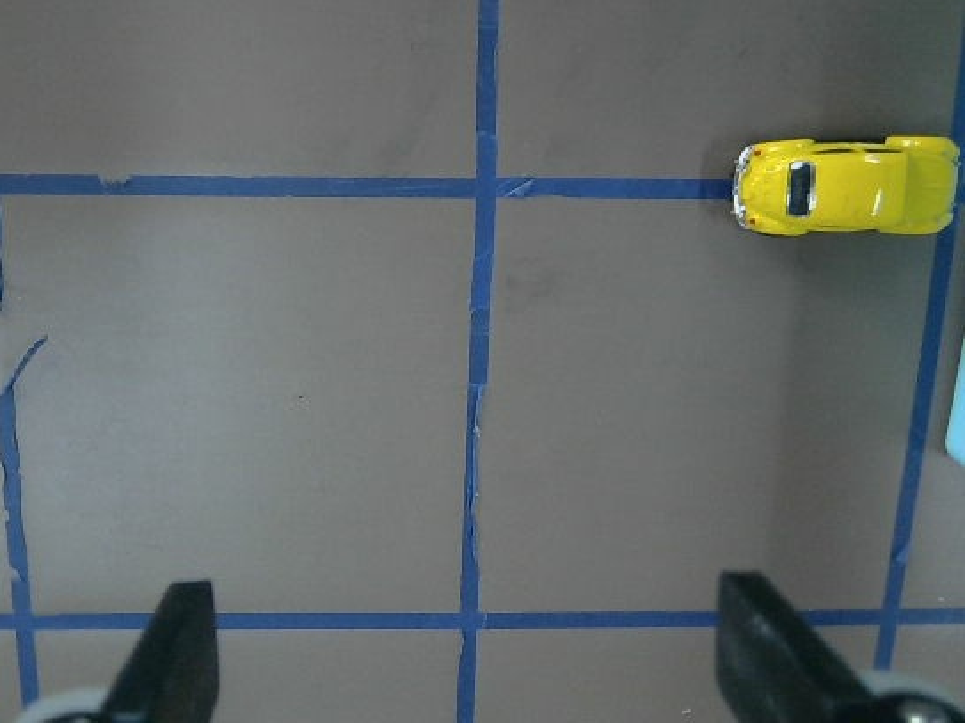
* **L/R of the car w.r.t. gripper:** right
* **the car along-axis distance ahead of gripper:** 23.3 cm
